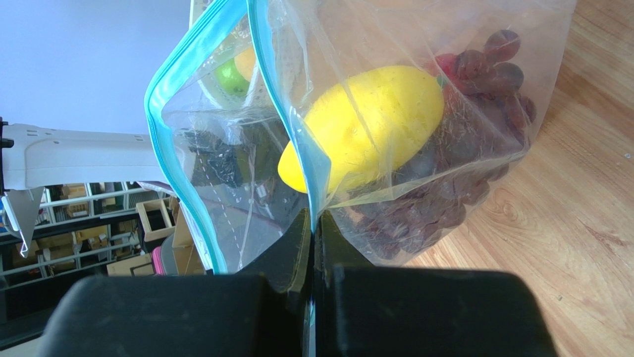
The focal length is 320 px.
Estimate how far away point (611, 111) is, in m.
0.214
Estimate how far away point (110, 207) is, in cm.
410.4
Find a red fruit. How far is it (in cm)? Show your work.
Location: (502, 42)
Edge pixels: (484, 46), (519, 46)
Size in pixels = 519 − 484 = 35 px
Actual size ≈ 2.5 cm
Distance = focal length × actual size ÷ size in pixels = 320 × 2.5 ÷ 35 = 22.9 cm
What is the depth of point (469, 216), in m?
0.300
